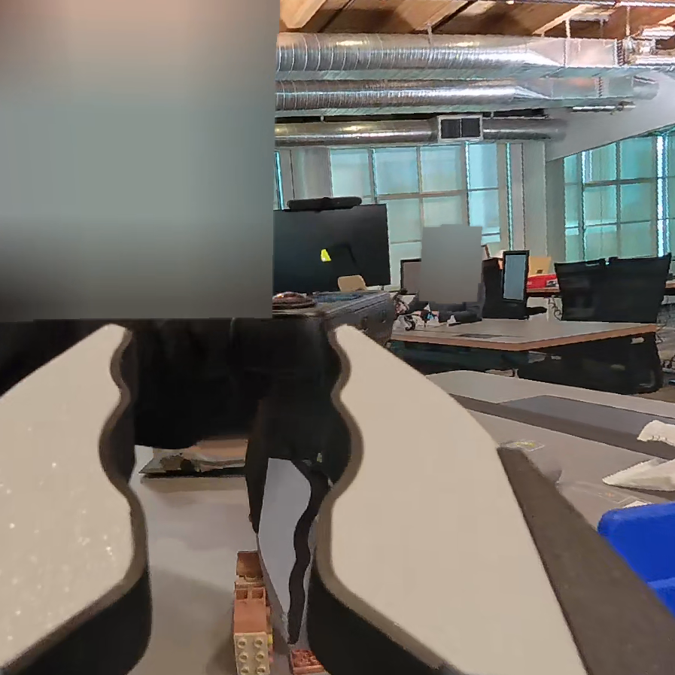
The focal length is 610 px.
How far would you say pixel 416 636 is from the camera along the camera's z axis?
0.218 ft

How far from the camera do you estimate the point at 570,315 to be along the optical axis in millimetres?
4845

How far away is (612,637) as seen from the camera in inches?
2.77

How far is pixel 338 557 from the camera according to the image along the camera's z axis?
7.4 centimetres

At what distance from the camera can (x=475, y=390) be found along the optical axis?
0.972 m

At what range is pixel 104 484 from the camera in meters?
0.079

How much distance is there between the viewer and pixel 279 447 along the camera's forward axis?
315 millimetres

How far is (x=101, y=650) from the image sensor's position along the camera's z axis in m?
0.064

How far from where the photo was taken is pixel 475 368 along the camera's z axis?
120.94 inches
